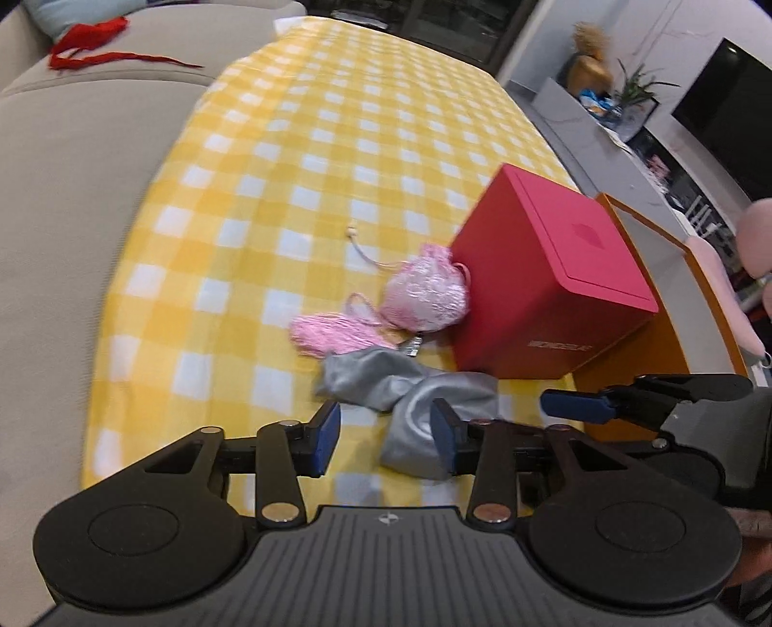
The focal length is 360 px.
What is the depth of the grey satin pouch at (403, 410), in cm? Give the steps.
Real span ~ 6.8 cm
Edge pixels: (389, 467), (416, 362)
Span in the image = sqrt((416 - 389)**2 + (467 - 362)**2) = 108 px
Depth = focal length * real span / span in the image = 360 * 6.8 / 108 = 22.7 cm
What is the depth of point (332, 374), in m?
0.213
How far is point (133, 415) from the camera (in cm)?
16.7
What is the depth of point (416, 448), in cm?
19.8
